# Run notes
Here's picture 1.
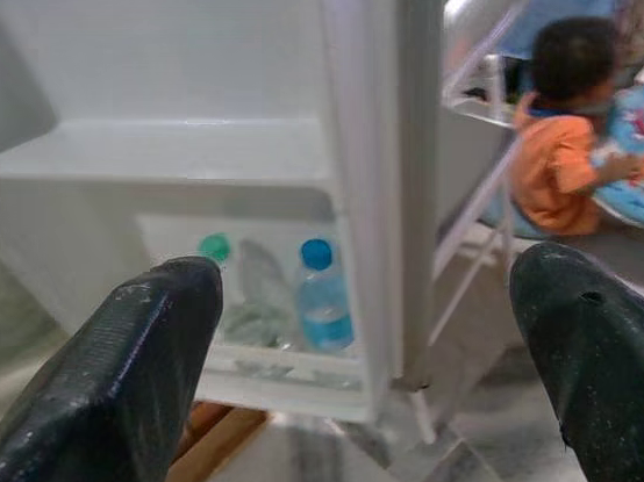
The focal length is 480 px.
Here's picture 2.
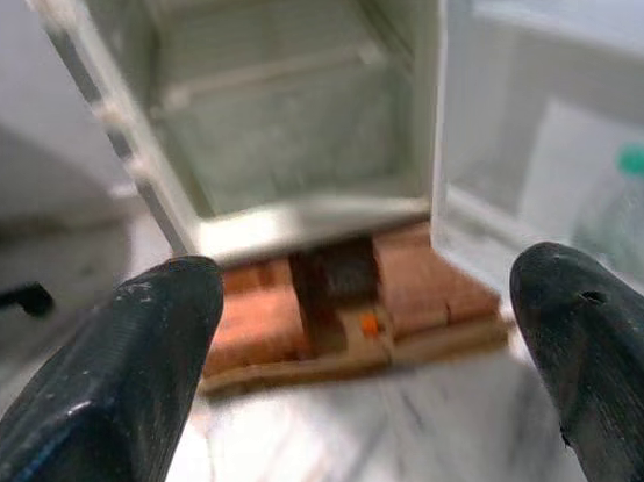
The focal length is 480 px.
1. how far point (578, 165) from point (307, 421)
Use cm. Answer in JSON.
{"answer_cm": 59.8}
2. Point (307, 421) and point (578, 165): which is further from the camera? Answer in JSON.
{"answer": "point (307, 421)"}
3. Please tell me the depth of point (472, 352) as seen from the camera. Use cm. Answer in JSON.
{"answer_cm": 86.0}
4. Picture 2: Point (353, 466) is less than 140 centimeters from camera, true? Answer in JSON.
{"answer": true}
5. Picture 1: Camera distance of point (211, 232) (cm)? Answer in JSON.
{"answer_cm": 48.0}
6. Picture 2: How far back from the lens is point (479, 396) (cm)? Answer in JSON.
{"answer_cm": 81.1}
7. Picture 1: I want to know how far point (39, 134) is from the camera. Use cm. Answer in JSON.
{"answer_cm": 43.0}
